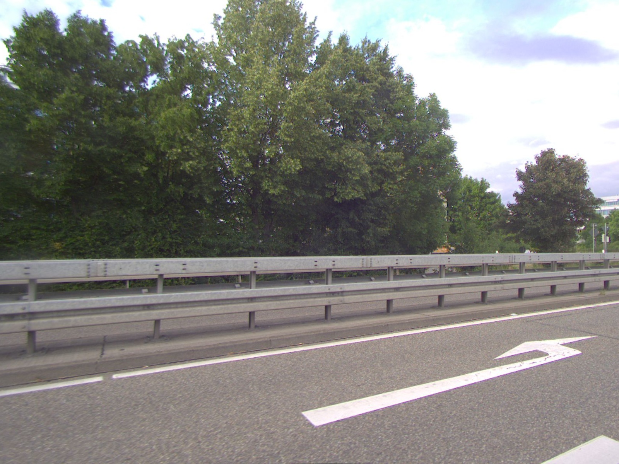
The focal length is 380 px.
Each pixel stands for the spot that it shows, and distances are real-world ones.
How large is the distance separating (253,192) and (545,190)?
74.9 feet

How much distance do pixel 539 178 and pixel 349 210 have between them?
19.2 meters

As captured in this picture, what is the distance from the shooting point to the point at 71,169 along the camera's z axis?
14266 mm

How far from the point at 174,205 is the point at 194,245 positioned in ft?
6.30

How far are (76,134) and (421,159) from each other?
15.0 m

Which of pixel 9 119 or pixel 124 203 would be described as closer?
pixel 9 119

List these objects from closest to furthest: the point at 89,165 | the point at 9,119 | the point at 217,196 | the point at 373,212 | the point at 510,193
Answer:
the point at 9,119
the point at 89,165
the point at 217,196
the point at 373,212
the point at 510,193

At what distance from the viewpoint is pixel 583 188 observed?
3005 centimetres

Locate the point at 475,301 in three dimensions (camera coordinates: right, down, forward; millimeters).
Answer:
(3626, 1450, 8080)

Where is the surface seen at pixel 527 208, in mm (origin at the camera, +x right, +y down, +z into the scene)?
(16922, -1734, 28565)

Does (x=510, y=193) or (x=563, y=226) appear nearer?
(x=563, y=226)

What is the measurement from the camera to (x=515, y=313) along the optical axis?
23.6 feet

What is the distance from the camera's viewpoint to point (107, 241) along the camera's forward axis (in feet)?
53.2

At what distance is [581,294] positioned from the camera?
8.78 m

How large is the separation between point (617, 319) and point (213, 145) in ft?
50.9

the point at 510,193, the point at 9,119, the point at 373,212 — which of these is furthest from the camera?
the point at 510,193

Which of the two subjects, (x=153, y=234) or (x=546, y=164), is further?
(x=546, y=164)

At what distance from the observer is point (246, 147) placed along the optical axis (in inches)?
627

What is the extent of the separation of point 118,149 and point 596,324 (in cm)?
1545

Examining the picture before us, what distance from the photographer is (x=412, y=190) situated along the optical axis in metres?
19.9

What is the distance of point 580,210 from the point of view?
100 feet

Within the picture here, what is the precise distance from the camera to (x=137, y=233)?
16.4 meters

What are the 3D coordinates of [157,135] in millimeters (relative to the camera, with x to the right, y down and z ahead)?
(-5735, -3503, 14910)
